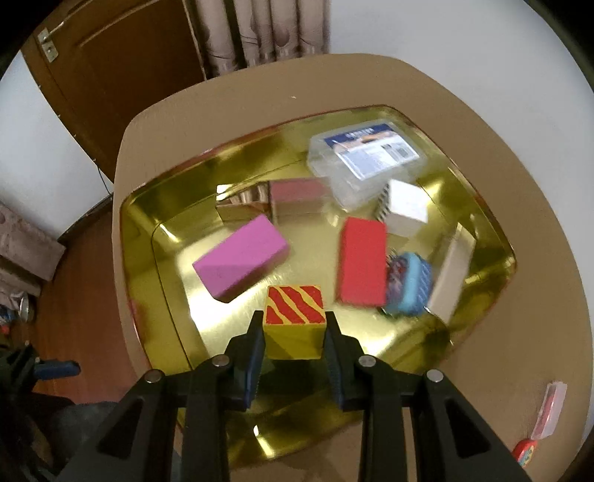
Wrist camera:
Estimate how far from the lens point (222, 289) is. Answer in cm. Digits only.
14.0

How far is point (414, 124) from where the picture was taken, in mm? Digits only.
166

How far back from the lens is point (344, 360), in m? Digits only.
0.085

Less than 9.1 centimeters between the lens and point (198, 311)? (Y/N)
N

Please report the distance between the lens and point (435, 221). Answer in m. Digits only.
0.179

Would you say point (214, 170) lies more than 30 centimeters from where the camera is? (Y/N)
N

